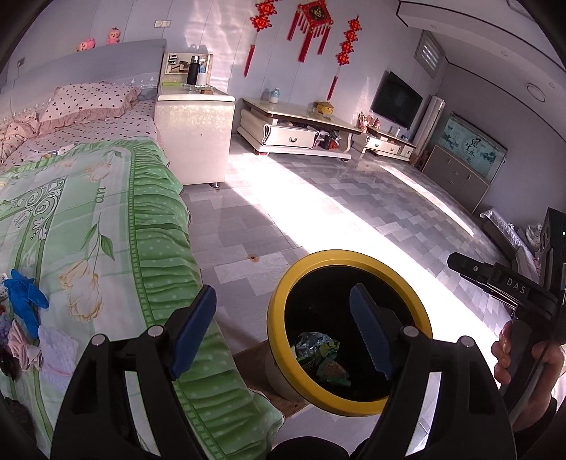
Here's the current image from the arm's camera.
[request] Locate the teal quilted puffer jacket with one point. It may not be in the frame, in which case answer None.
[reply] None
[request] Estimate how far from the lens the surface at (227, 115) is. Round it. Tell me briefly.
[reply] Depth: 109 cm.
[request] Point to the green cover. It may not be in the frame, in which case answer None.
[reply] (106, 230)
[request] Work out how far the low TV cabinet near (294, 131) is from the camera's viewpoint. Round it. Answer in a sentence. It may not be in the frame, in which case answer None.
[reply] That's 194 cm.
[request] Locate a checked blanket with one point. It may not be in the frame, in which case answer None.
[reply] None
